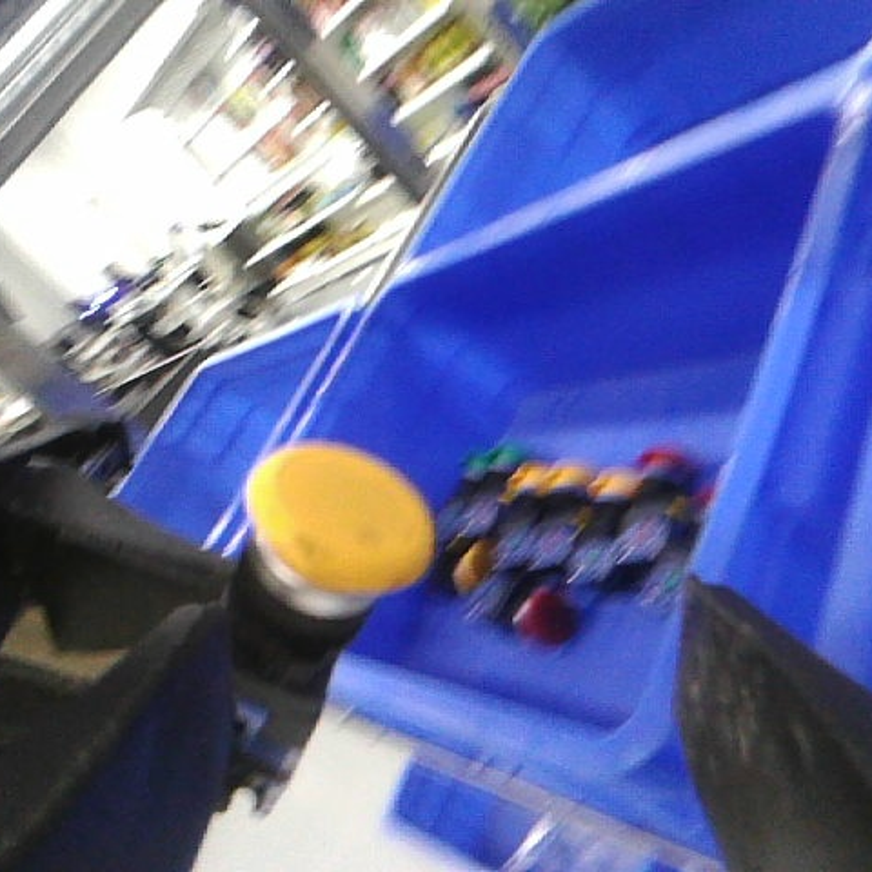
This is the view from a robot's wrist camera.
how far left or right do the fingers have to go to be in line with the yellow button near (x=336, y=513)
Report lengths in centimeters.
Left by 2.0 centimeters.
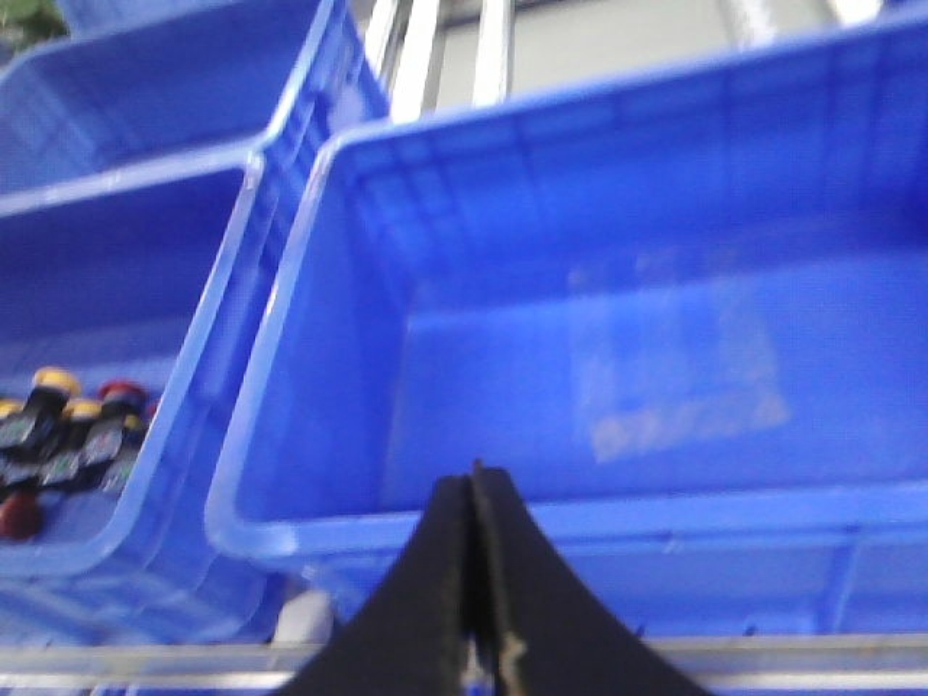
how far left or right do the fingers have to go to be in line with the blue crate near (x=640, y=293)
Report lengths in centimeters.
Right by 13.5 centimeters.
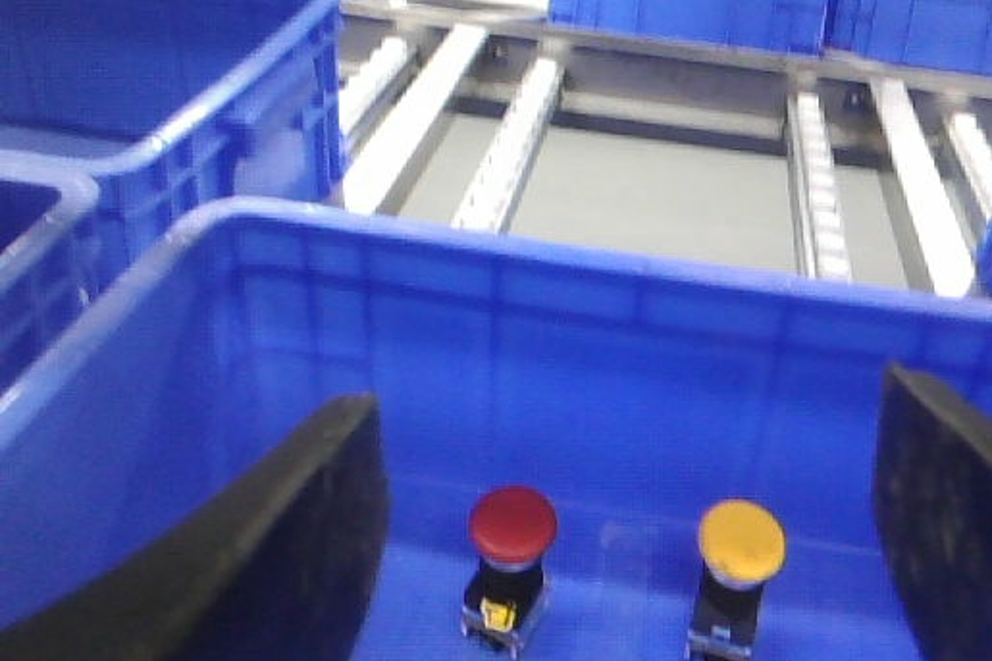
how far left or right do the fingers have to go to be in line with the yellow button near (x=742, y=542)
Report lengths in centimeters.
Right by 5.4 centimeters.
